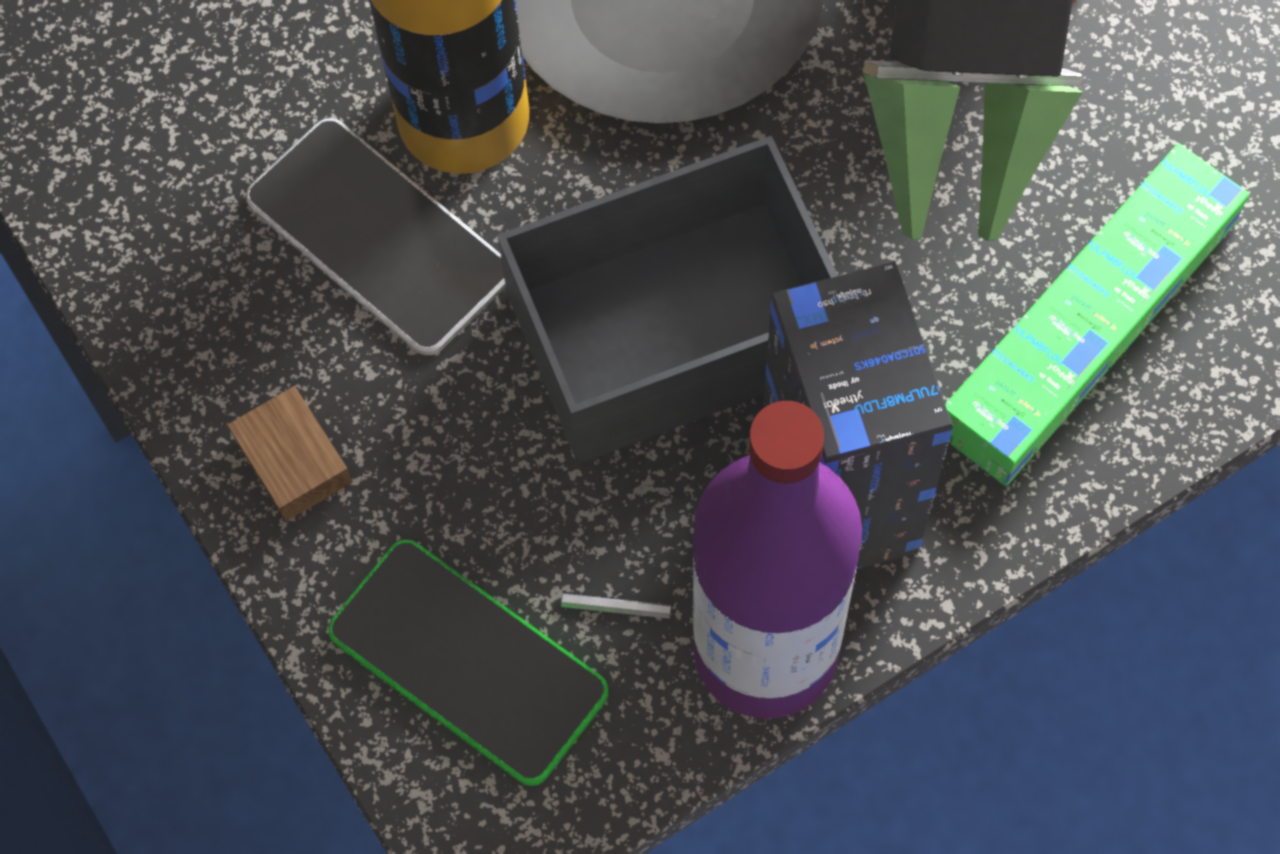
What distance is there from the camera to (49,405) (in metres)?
2.320

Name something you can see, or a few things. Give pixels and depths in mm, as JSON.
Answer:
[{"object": "box", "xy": [1092, 313], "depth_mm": 1285}]

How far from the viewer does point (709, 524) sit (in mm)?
1069

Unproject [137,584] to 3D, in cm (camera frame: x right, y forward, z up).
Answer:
(-47.1, 225.0, -14.8)

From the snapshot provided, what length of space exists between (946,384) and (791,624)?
10.42 inches

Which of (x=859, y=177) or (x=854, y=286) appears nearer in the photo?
(x=854, y=286)

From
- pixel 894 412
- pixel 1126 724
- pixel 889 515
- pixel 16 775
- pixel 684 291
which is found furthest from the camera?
pixel 1126 724

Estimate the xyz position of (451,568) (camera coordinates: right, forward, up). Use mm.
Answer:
(-100, 1269, -75)

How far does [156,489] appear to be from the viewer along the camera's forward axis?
89.97 inches

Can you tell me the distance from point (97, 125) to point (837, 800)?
105.1cm

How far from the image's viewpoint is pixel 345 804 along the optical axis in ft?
7.111

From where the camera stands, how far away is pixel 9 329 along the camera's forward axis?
2.351 m

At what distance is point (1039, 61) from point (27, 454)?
1.441 meters

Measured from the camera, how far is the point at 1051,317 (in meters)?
1.284

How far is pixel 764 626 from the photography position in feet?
3.592

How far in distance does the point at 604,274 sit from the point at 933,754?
96.4cm

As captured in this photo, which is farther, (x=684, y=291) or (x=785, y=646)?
(x=684, y=291)

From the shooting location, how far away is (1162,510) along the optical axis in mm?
1286
